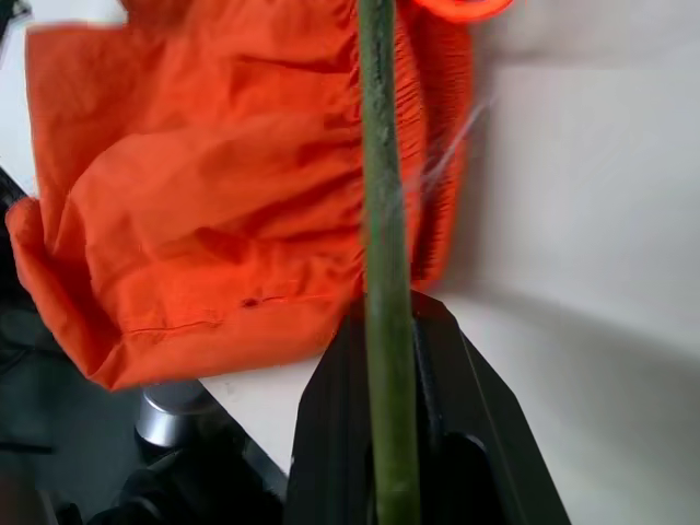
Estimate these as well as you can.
Input: Find the real distance, not the image one, between the point at (x=115, y=119) and the point at (x=562, y=280). Measure in mm.
Output: That's roughly 263 mm.
Input: What's the spatial distance between the point at (x=350, y=338) and the point at (x=85, y=140), in mm?
Output: Estimated: 270 mm.
Input: How far away does the point at (x=244, y=176) sit from the point where this was shot, in mm?
Output: It's roughly 171 mm from the lens.
